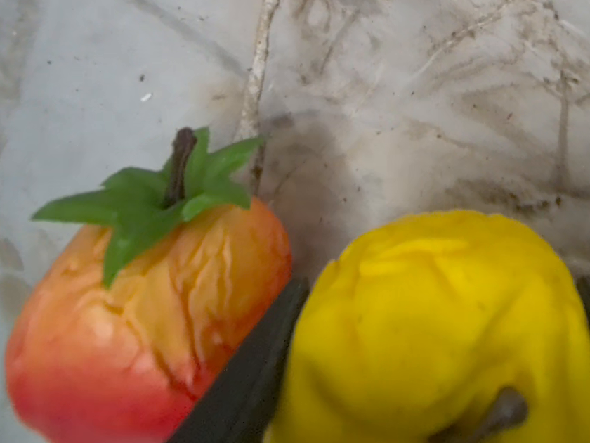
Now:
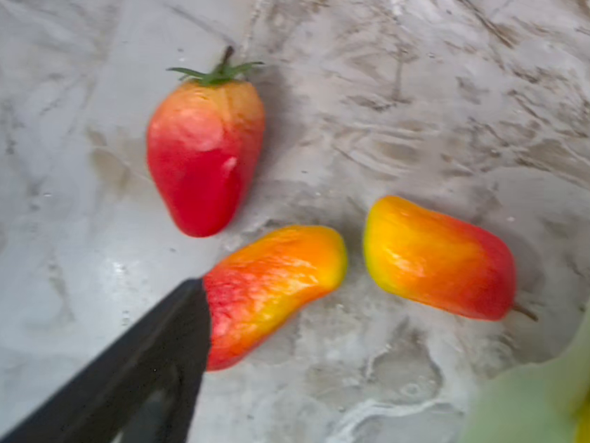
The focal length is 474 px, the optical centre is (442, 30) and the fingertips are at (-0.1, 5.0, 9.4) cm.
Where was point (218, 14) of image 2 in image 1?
[207, 3]
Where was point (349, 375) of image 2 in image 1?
out of view
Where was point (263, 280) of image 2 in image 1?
out of view
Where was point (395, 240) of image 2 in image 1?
out of view
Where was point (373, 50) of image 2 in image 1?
[506, 78]
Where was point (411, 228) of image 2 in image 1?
out of view
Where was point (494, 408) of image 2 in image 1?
out of view
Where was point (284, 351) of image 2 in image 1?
out of view
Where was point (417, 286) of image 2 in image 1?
out of view
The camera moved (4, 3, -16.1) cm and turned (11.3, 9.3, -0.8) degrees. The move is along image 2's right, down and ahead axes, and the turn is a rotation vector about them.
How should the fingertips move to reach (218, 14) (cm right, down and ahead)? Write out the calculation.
Match in image 1: (207, 3)
Lens distortion: small
Without the rotation = (207, 3) rotated by (-11.3, -9.3, 0.8) degrees = (99, 95)
Shift in x = 99 − 218 = -119 px
Pixels from centre = 99 − 442 = -343 px
Depth = (focal length × move right − pixels from centre × move ahead) ÷ shift = (474 × 4 − (-343) × (-16.1)) ÷ (-119) = (1896 − 5522.3) ÷ (-119) = -3626.3 ÷ (-119) = 30.5 cm
Right of the camera = (x − centre x) × depth ÷ focal length = (218 − 442) × 30.5 ÷ 474 = -14.4 cm
Down from the camera = (y − centre y) × depth ÷ focal length = (14 − 30) × 30.5 ÷ 474 = -1.0 cm
Offset = (right, down, depth) − fingertips = (-14.4, -1.0, 30.5) − (-0.1, 5.0, 9.4) = (-14.3, -6.0, 21.1) cm
Between the fingers? no
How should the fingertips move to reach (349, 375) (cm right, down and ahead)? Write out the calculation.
Match in image 1: out of view, so can't triangulate
Depth by eye ≈ 23.4 cm
Right of the camera ≈ -4.6 cm
Down from the camera ≈ 15.9 cm
Offset = (right, down, depth) − fingertips = (-4.6, 15.9, 23.4) − (-0.1, 5.0, 9.4) = (-4.5, 10.9, 14.0) cm
Between the fingers? no
